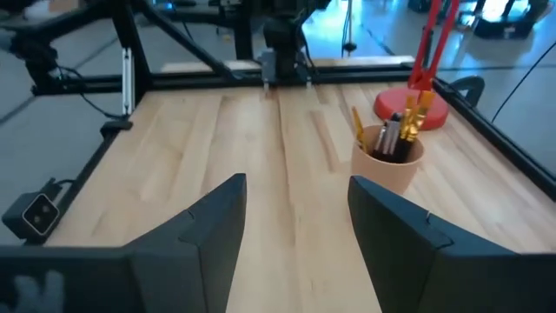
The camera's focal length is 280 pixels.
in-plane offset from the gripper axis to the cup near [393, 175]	11.6 cm right; 7.0 cm down
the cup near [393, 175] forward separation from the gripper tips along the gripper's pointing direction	18.3 cm
